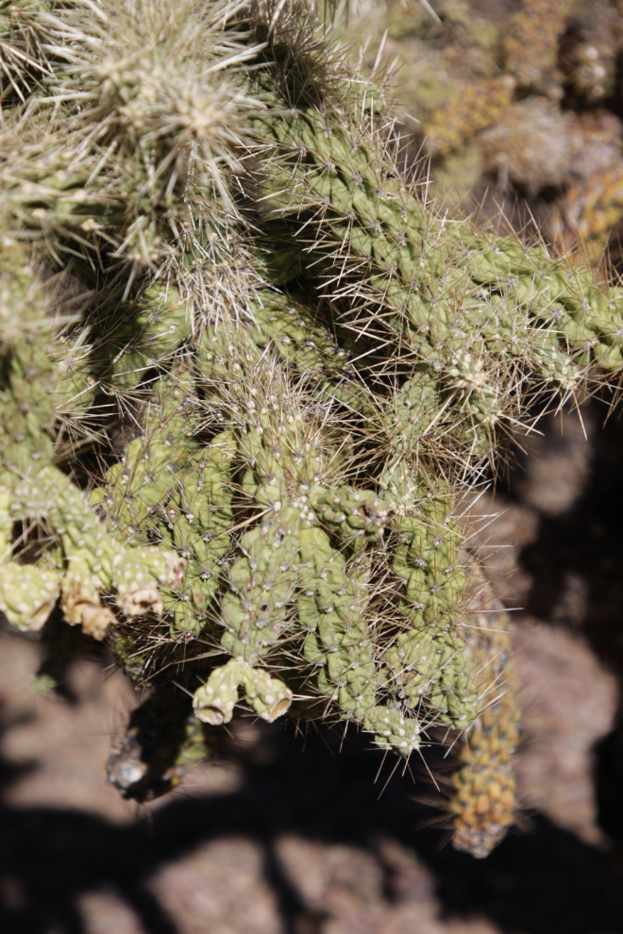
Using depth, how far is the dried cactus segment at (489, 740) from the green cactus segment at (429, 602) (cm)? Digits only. 12.6
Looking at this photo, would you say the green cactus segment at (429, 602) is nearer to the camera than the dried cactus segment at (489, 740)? yes
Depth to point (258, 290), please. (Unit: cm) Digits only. 29.2
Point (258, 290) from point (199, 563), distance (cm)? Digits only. 11.0
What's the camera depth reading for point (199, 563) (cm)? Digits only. 26.9
